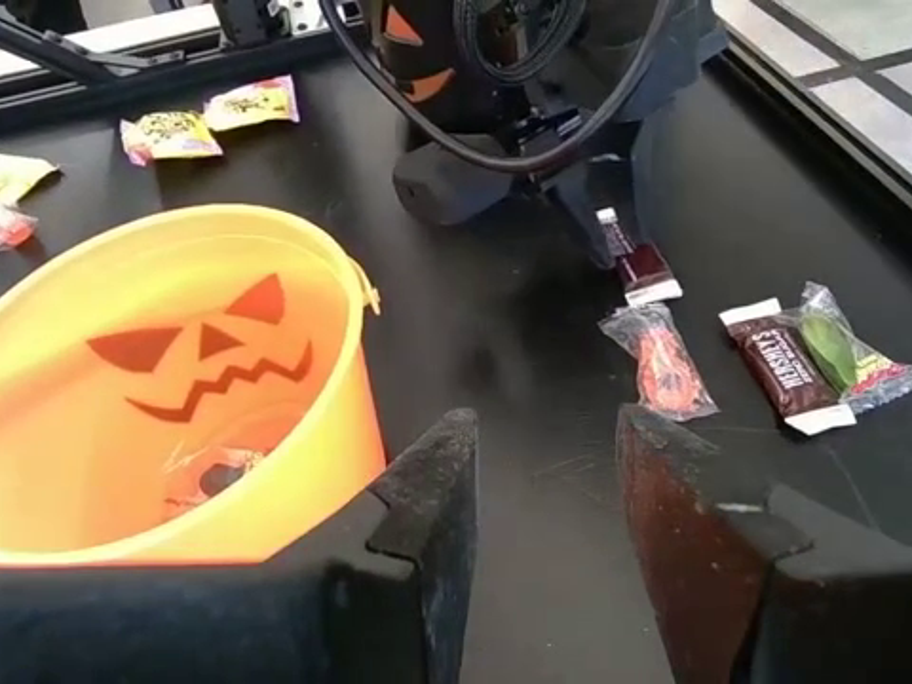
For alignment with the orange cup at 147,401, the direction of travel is left.
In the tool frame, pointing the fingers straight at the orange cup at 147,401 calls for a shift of 16.7 centimeters left and 7.2 centimeters down.
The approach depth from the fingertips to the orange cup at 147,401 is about 16.0 centimeters.
